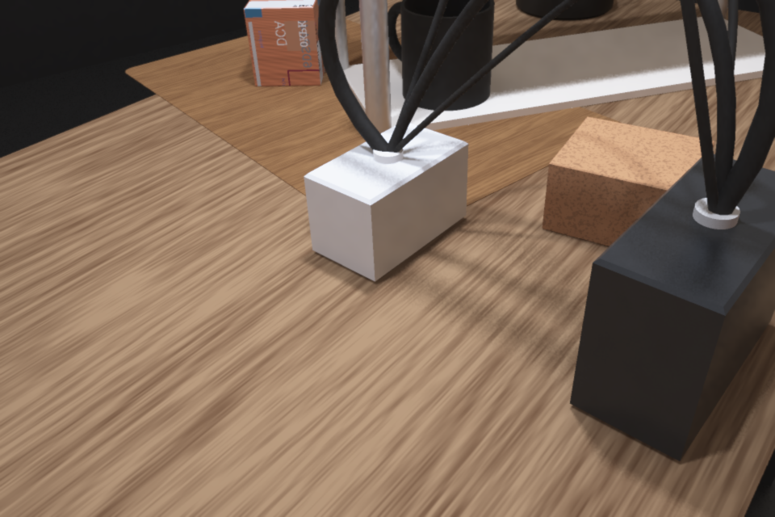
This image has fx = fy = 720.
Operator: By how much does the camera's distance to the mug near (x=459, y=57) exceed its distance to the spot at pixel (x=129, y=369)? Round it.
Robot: 21 cm.
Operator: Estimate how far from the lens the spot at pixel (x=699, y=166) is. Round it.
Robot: 36 cm.
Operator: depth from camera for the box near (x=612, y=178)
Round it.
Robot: 44 cm.
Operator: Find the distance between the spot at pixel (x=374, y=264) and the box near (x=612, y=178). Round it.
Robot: 15 cm.
